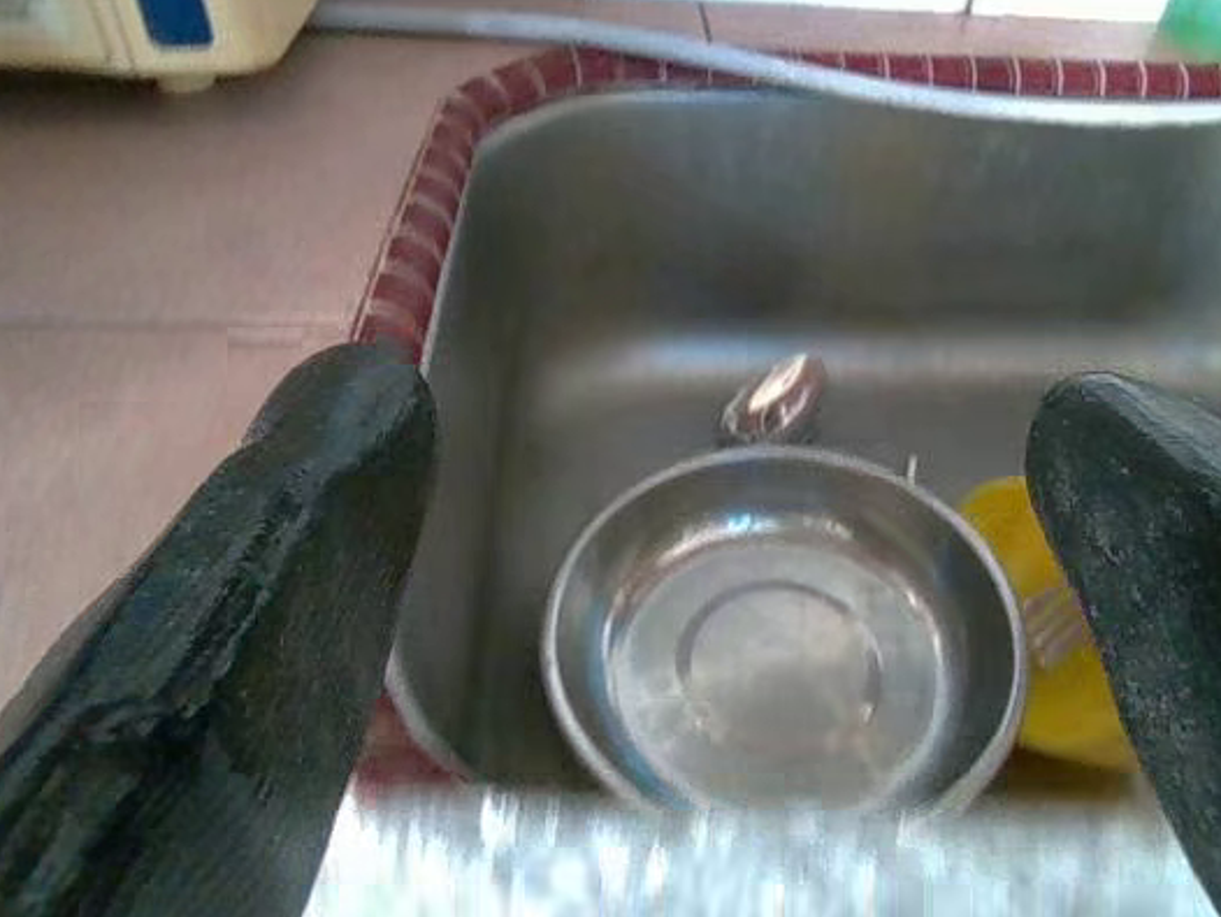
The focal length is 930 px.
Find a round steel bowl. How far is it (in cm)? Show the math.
Pixel: (778, 630)
Opposite edges: (546, 623), (1020, 629)
Size in pixels = sqrt((1020 - 546)^2 + (629 - 623)^2) = 474 px
True size: about 16.7 cm
Depth = focal length * true size / size in pixels = 930 * 16.7 / 474 = 32.8 cm
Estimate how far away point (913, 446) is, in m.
0.440
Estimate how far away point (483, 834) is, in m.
0.101
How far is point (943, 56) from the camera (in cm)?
41.0
